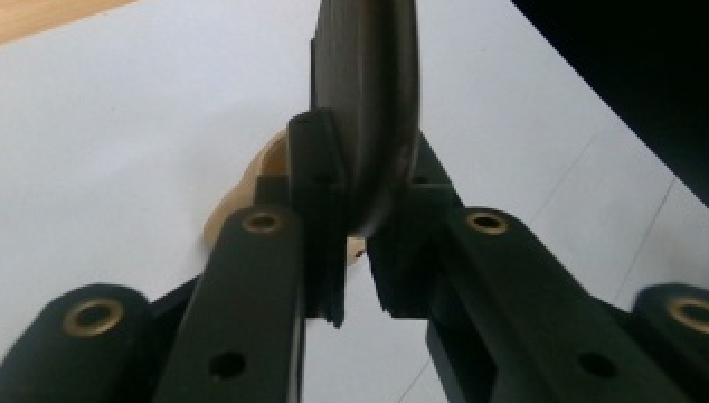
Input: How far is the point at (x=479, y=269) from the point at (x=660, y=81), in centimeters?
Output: around 62.5 centimeters
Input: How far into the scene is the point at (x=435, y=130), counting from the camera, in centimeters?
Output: around 39.3 centimeters
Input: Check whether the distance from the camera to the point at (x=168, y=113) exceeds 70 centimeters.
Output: no
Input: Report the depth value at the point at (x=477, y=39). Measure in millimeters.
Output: around 475 millimeters
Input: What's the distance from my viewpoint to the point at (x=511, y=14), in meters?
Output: around 0.523 meters
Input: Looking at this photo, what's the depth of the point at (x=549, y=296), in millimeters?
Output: around 67 millimeters
